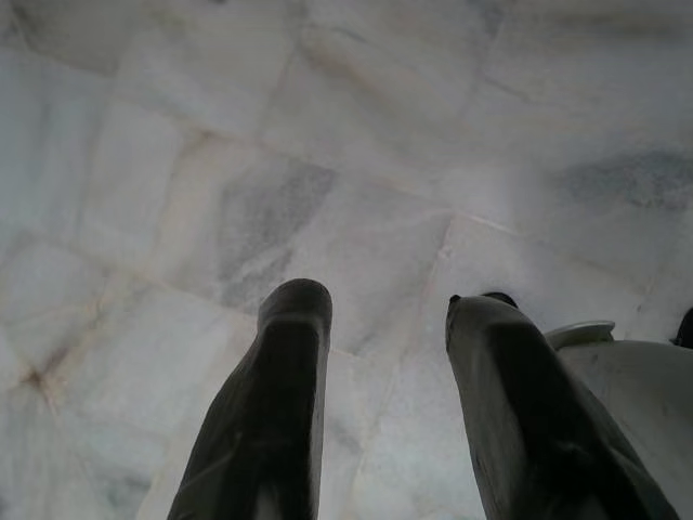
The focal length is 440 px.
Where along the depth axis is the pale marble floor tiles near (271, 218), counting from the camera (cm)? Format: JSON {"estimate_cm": 68.5}
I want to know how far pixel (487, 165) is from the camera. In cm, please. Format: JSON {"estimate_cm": 63.6}
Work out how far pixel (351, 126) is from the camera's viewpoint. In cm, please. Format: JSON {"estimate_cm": 66.9}
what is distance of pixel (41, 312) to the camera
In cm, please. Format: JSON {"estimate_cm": 75.5}
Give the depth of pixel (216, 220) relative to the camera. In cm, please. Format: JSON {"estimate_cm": 70.0}
